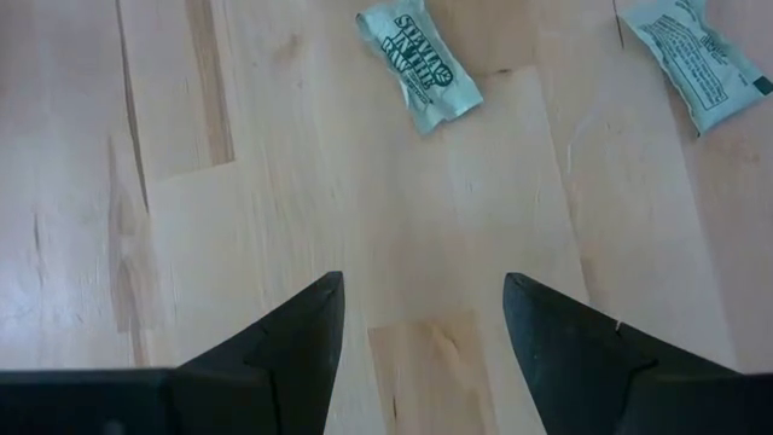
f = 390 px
In the end effector's frame, what displacement reaches the pale green-white paper sachet seen at (399, 32)? Tell me briefly.
That's 0.7cm to the left, 7.3cm up and 7.3cm forward.

